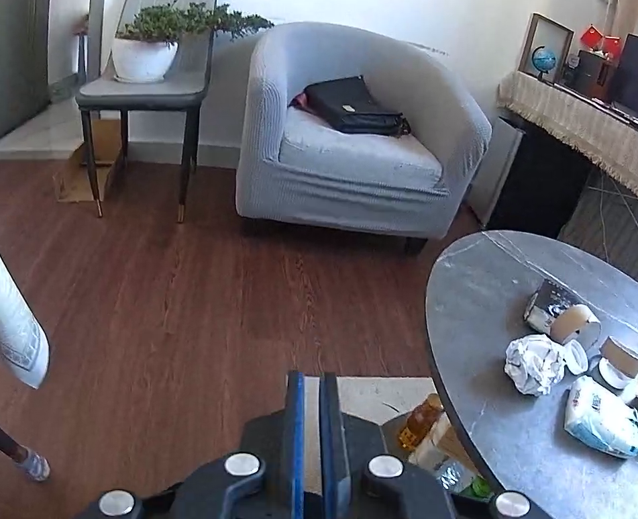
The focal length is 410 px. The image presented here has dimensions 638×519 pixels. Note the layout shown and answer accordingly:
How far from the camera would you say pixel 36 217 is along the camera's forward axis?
118.8 cm

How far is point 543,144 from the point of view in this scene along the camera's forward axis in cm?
148.6

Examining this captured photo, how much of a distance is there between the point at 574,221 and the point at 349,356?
4.569 ft

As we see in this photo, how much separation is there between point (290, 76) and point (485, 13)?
0.93 m

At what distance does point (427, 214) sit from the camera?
122.5 centimetres

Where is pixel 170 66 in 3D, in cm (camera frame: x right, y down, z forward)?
(-49.2, -65.4, 121.4)

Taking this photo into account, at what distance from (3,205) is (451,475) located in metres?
1.64

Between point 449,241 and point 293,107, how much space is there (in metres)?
0.77

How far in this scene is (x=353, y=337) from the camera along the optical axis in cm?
102.7

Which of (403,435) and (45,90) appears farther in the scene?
(45,90)

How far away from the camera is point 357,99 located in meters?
1.33

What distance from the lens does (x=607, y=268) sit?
50.0 cm

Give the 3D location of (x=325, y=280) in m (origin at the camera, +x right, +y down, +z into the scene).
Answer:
(0.020, 0.060, 1.200)

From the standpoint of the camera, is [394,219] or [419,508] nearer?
[419,508]

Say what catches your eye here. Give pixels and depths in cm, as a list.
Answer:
- soft white packet (604, 426): 23.4 cm
- round desk (616, 513): 19.0 cm

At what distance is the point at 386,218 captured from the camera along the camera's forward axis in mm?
1218

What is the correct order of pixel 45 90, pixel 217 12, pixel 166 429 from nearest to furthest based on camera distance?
pixel 166 429 → pixel 217 12 → pixel 45 90

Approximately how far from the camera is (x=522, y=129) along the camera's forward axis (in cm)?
150.3
